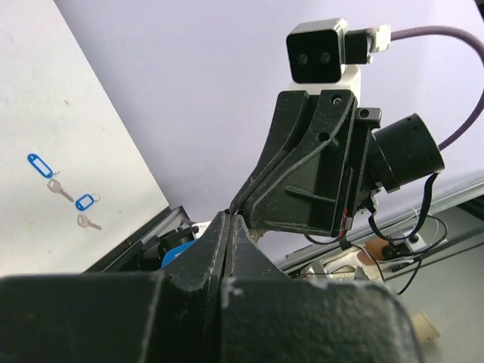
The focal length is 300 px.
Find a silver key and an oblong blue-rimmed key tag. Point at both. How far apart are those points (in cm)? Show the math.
Silver key: at (54, 185), depth: about 50.9 cm
Oblong blue-rimmed key tag: at (34, 159), depth: about 49.5 cm
Difference across the image: about 5.2 cm
Depth difference = 50.9 - 49.5 = 1.4 cm
Total distance = sqrt(difference across the image^2 + depth difference^2) = sqrt(5.2^2 + 1.4^2) = 5.4 cm
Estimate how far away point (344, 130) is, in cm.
20.2
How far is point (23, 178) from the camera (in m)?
0.460
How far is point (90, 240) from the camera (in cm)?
53.2
